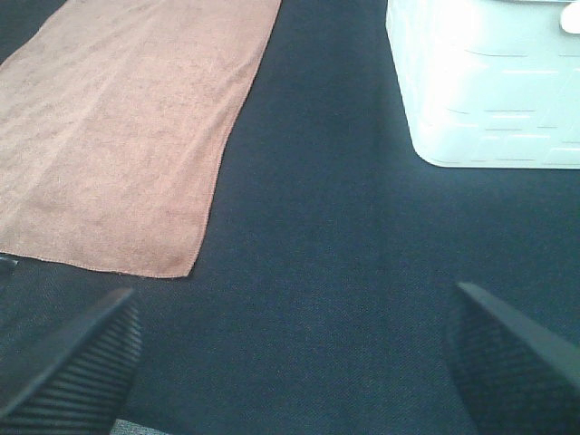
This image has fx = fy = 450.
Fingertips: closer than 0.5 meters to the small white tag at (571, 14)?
yes
